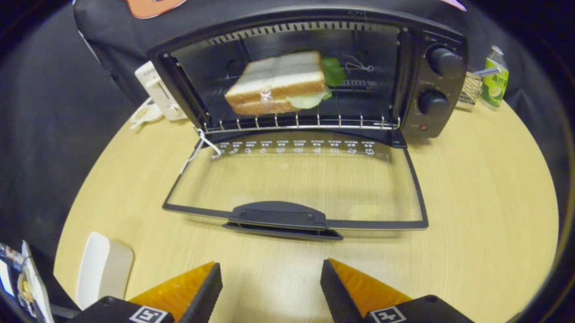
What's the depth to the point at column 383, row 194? Somewhere near 8.4 in.
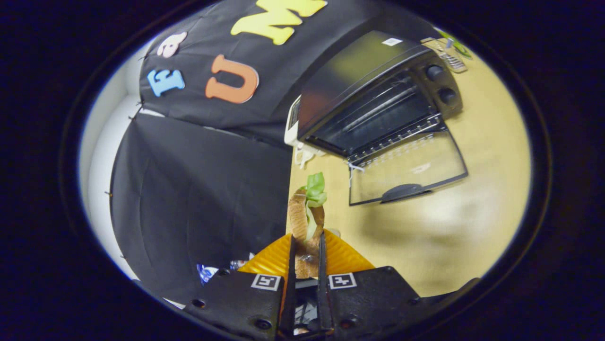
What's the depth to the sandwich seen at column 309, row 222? Somewhere near 5.2 in.
